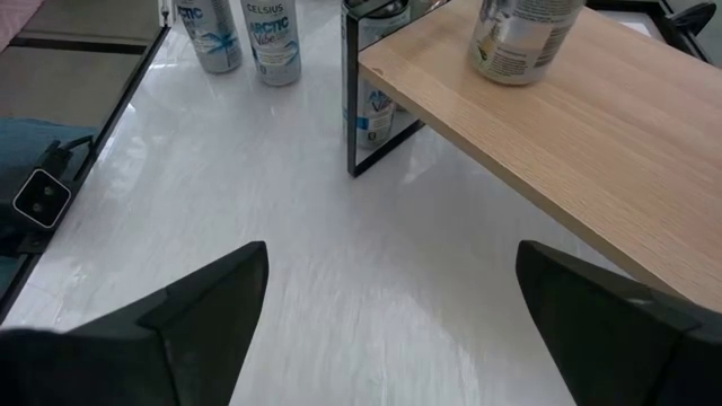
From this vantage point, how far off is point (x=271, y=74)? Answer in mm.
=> Maybe 442 millimeters.
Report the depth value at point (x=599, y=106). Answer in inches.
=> It's 9.8 inches away.
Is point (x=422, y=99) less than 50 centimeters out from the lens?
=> Yes
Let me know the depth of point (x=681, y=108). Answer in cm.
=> Point (x=681, y=108) sits about 25.0 centimeters away.
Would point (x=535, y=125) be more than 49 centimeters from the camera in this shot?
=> No
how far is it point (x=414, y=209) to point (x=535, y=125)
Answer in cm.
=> Looks like 16.0 centimeters.
